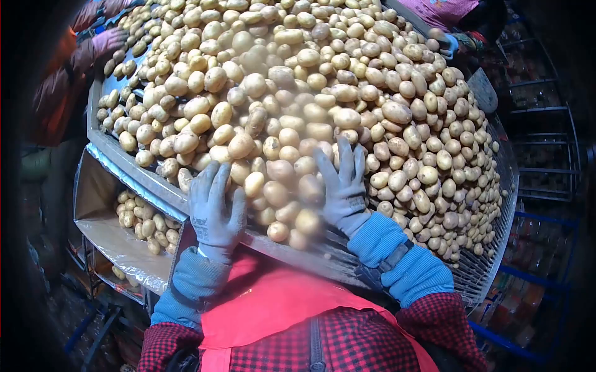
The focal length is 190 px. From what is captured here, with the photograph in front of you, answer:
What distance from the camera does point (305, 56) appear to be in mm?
328

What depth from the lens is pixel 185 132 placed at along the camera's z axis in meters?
0.292

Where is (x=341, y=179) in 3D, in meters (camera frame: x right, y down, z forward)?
(0.058, -0.021, 0.334)

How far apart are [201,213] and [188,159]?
13.7cm

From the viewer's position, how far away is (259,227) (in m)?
0.398

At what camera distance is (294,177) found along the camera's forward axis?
1.140ft

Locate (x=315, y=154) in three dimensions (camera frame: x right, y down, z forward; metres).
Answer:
(0.012, -0.063, 0.318)

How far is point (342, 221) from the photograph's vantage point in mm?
352

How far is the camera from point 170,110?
11.57 inches

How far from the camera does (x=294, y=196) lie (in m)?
0.358

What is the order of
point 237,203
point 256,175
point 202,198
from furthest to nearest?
1. point 256,175
2. point 237,203
3. point 202,198

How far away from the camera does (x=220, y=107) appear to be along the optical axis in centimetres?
30.3

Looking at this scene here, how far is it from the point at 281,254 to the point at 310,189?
13.7 centimetres

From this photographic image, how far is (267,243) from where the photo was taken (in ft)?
1.140

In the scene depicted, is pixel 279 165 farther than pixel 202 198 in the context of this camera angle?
Yes

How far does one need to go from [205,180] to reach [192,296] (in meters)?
0.202

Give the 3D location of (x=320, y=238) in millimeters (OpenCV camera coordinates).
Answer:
(27, 109, 430)

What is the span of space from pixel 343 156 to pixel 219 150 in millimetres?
221

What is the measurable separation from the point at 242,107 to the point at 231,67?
0.312 feet

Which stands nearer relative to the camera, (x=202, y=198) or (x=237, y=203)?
(x=202, y=198)

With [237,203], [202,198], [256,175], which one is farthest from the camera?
[256,175]

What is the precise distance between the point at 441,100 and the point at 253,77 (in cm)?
43.1
